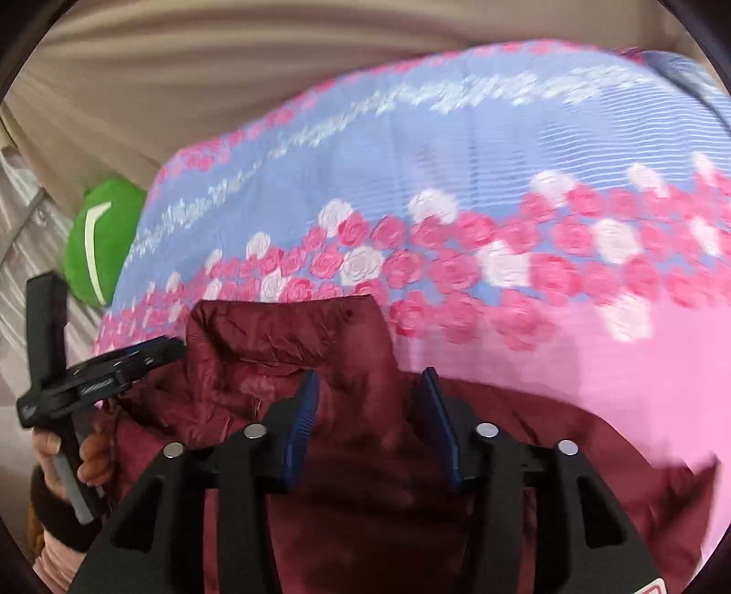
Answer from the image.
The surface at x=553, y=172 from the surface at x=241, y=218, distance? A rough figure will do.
316 millimeters

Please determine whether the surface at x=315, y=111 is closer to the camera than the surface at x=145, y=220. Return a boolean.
true

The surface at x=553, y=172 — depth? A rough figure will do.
153 millimeters

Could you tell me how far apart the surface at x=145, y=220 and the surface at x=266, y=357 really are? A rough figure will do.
536 millimeters

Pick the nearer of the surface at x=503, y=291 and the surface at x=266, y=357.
the surface at x=503, y=291

